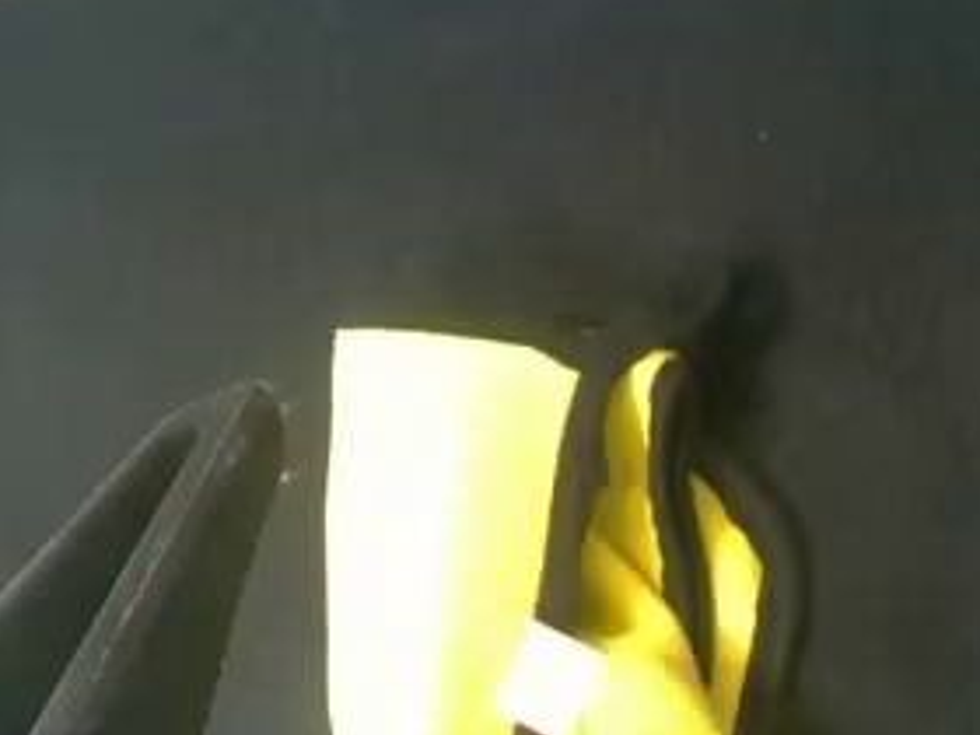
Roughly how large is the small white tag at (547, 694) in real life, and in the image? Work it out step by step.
Real span ~ 2.5 cm
Endpoints: (532, 726), (574, 642)
Span in pixels = sqrt((574 - 532)**2 + (726 - 642)**2) = 94 px
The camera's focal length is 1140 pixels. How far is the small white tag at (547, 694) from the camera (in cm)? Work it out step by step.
Depth = focal length * real span / span in pixels = 1140 * 2.5 / 94 = 30.3 cm
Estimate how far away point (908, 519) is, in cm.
26.6
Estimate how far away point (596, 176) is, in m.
0.323
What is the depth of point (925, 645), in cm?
26.5
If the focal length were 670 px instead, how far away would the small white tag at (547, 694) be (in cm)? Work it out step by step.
Depth = focal length * real span / span in pixels = 670 * 2.5 / 94 = 17.8 cm
